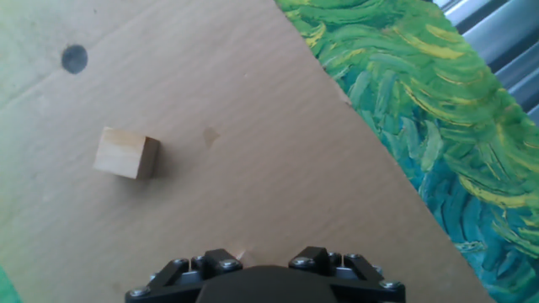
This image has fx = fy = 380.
Jaw opening for the small stain at (76, 55)? Answer: 0.021 m
What width must the gripper clear to close on the wooden block at (126, 150)? Answer: 0.038 m
